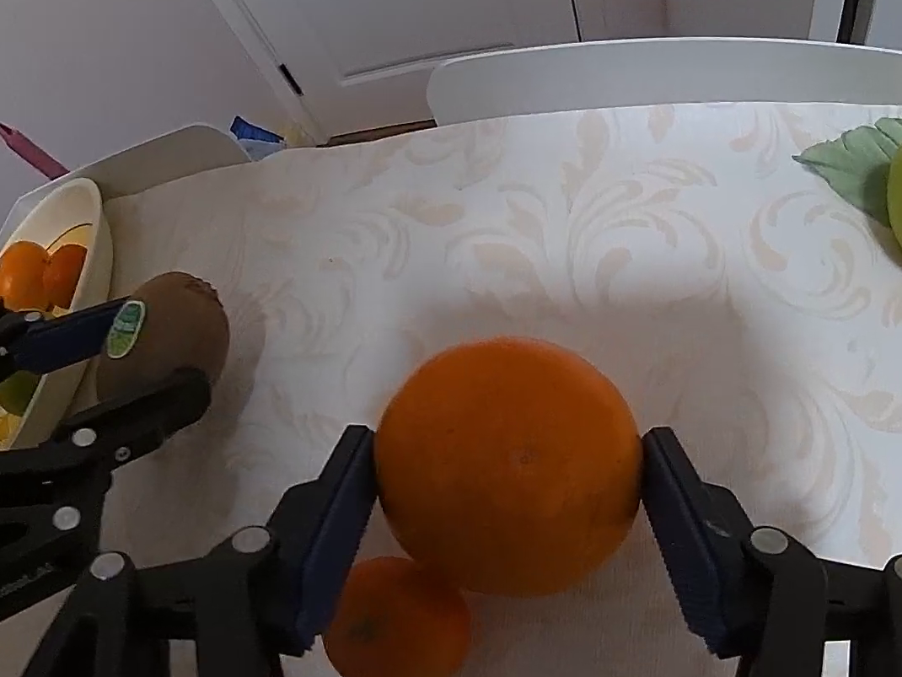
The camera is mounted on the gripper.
1. Seen through the front of a slide of this image, which side holds the bowl seen at (71, 217), left or right?
left
2. Does a band rising from the image's bottom edge touch the small orange seen at (399, 636) before it touches the large orange seen at (506, 453)?
yes
